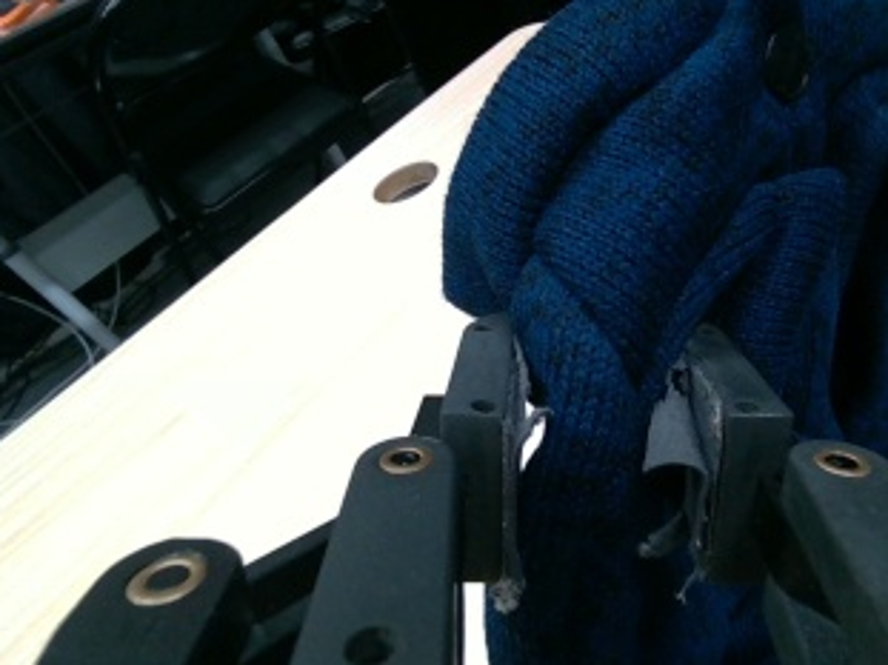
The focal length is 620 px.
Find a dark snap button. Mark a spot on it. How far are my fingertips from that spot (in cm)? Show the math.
Where the fingertips would meet: pixel (589, 375), depth ≈ 11.4 cm
Dark snap button: pixel (786, 55), depth ≈ 11.0 cm
Ahead = object depth − fingertip depth = 11.0 − 11.4 = -0.4 cm
Right of the fingertips ≈ 3.5 cm
Down from the fingertips ≈ -5.7 cm
Total distance = √(ahead² + right² + down²) = √((-0.4)² + 3.5² + (-5.7)²) = 6.7 cm
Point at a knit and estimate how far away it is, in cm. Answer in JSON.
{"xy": [678, 198], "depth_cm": 9.6}
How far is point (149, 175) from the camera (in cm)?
115.4
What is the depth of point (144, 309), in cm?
182.5
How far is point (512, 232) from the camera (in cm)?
9.5
